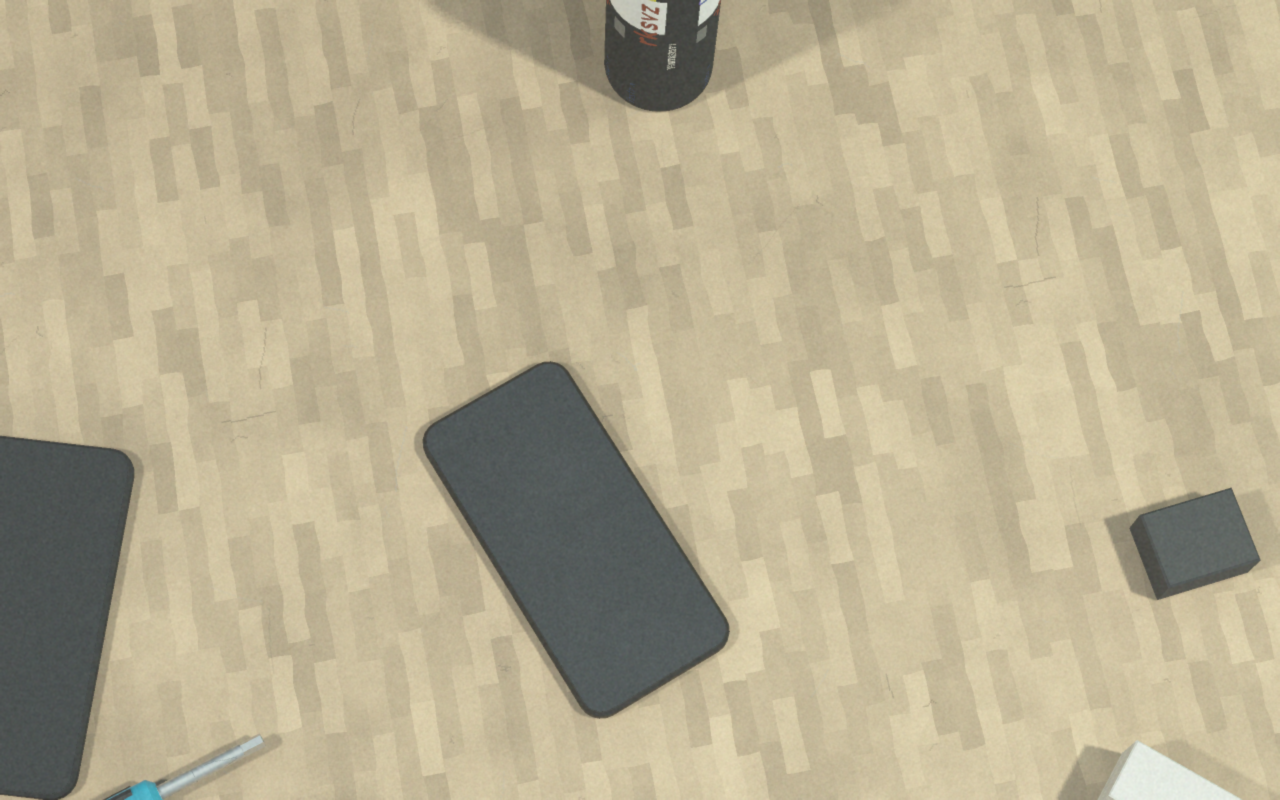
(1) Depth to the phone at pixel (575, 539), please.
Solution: Around 110.7 centimetres
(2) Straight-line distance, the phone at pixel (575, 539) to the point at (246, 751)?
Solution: Around 17.4 centimetres
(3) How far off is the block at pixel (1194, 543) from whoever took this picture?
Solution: Around 109.8 centimetres
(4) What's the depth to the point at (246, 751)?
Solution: Around 106.9 centimetres
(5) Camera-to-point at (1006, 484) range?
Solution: Around 113.0 centimetres
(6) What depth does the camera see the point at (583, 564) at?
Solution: Around 110.3 centimetres
